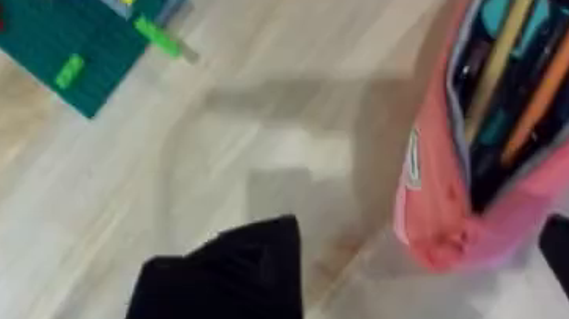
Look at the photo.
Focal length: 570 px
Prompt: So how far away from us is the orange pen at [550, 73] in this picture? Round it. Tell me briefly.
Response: Depth: 34cm.

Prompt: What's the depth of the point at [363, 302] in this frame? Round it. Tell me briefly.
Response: It's roughly 38cm from the lens.

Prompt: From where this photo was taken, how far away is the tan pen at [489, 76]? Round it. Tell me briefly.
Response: Roughly 34cm.

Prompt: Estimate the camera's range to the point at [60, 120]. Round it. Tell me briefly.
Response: I'd estimate 40cm.

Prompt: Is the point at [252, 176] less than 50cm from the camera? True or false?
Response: true

